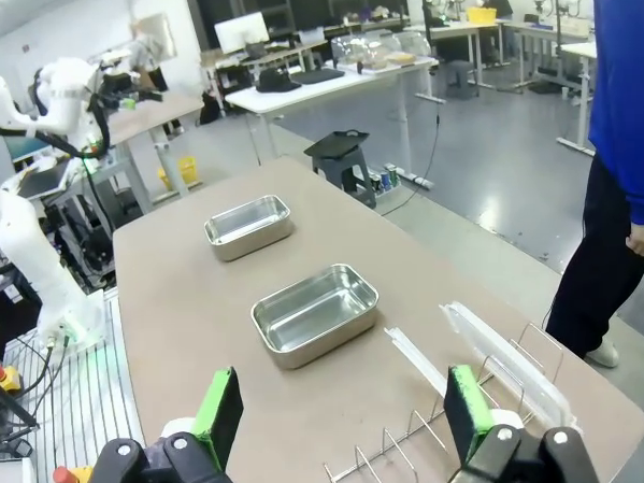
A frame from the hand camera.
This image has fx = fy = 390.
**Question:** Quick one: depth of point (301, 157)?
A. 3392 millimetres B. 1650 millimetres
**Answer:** A. 3392 millimetres

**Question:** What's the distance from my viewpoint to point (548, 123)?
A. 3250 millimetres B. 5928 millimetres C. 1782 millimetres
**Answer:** A. 3250 millimetres

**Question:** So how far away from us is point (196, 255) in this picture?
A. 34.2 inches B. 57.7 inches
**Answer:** A. 34.2 inches

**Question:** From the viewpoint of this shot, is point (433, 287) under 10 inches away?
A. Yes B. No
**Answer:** B. No

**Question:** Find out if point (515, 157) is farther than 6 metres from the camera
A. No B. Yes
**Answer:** A. No

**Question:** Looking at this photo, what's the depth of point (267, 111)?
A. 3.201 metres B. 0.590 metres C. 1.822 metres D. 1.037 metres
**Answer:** C. 1.822 metres

